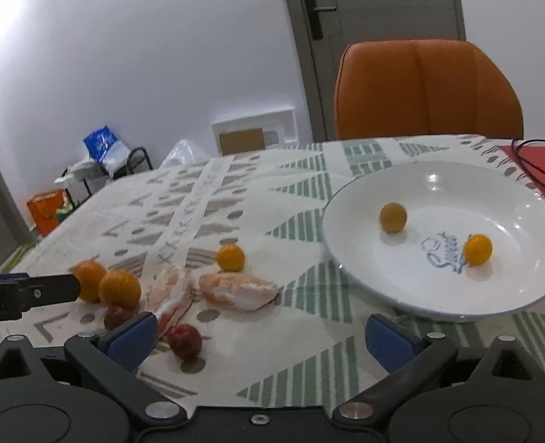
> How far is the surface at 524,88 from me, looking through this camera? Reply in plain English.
The surface at 524,88 is at a depth of 89.0 cm.
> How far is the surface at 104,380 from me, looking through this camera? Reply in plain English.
The surface at 104,380 is at a depth of 6.1 cm.
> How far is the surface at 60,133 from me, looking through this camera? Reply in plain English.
The surface at 60,133 is at a depth of 188.5 cm.
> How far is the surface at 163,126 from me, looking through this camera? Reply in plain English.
The surface at 163,126 is at a depth of 178.7 cm.
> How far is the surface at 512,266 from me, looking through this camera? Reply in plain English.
The surface at 512,266 is at a depth of 20.4 cm.
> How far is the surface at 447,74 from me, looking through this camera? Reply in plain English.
The surface at 447,74 is at a depth of 64.9 cm.
